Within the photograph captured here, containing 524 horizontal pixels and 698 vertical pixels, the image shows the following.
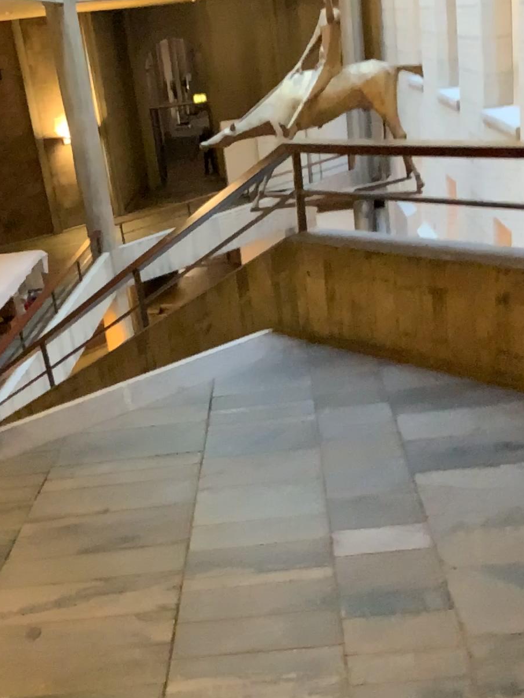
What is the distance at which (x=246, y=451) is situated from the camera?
350 centimetres

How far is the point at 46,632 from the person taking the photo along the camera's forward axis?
2.55m

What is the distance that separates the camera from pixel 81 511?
3.21m

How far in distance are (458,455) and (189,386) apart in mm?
1429

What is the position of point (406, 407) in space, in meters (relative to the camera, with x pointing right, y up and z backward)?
(0.58, -0.24, -3.70)

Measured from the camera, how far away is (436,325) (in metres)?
4.05

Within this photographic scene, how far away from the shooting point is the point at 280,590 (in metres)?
2.62

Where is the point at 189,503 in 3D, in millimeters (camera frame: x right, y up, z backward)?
(-249, -531, -3171)

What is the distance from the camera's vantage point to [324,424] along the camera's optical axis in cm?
364

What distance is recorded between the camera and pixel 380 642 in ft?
7.70

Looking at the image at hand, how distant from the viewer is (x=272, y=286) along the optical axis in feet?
15.9

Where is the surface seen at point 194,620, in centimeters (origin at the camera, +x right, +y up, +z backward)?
(-19, -75, -253)

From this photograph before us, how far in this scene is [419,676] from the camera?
2.20 m
